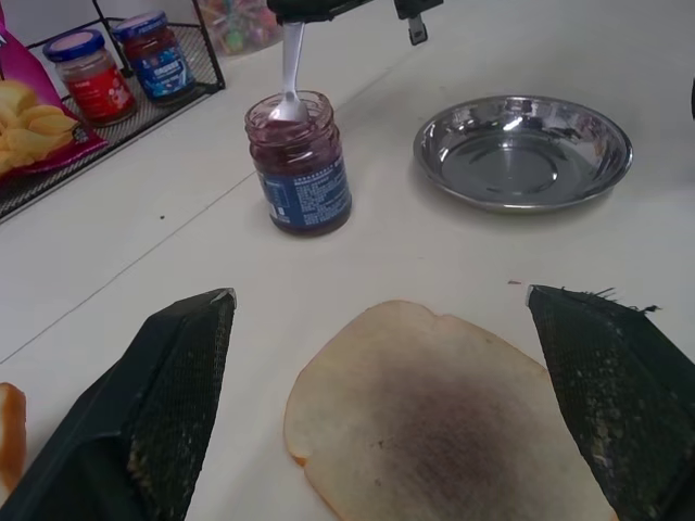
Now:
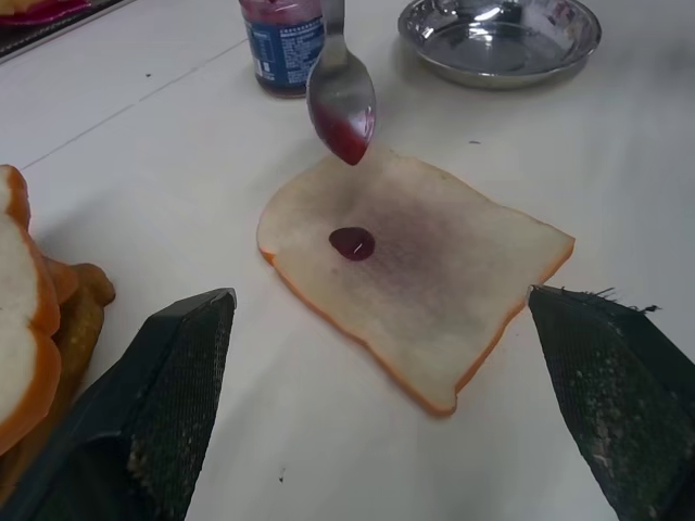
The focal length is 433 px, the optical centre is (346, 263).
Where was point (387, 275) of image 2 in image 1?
[440, 487]
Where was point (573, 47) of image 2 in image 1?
[603, 164]
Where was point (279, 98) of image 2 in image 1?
[297, 236]
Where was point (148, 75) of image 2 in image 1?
[161, 217]
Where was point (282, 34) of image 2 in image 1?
[296, 182]
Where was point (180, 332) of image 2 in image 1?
on the gripper
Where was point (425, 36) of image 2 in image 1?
[441, 159]
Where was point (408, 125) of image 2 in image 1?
[437, 264]
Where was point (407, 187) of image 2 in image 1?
[449, 357]
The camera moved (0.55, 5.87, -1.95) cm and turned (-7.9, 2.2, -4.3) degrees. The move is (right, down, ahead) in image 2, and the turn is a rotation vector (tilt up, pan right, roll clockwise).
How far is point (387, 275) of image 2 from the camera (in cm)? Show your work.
Match in image 1: (440, 487)
Lens distortion: small
Corrected for the turn = (440, 487) rotated by (7.9, -2.2, 4.3) degrees = (404, 420)
Parallax in y = 420 − 275 = 145 px
Pixels from centre = 420 − 263 = 157 px
Depth = (focal length × move down − pixels from centre × move ahead) / parallax = (433 × 5.87 − 157 × (-1.95)) / 145 = (2541.71 − (-306.15)) / 145 = 2847.86 / 145 = 19.6 cm
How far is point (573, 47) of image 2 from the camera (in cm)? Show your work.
Match in image 1: (603, 164)
Lens distortion: small
Corrected for the turn = (603, 164) rotated by (7.9, -2.2, 4.3) degrees = (599, 121)
Parallax in y = 121 − 47 = 74 px
Pixels from centre = 121 − 263 = -142 px
Depth = (focal length × move down − pixels from centre × move ahead) / parallax = (433 × 5.87 − (-142) × (-1.95)) / 74 = (2541.71 − 276.9) / 74 = 2264.81 / 74 = 30.6 cm
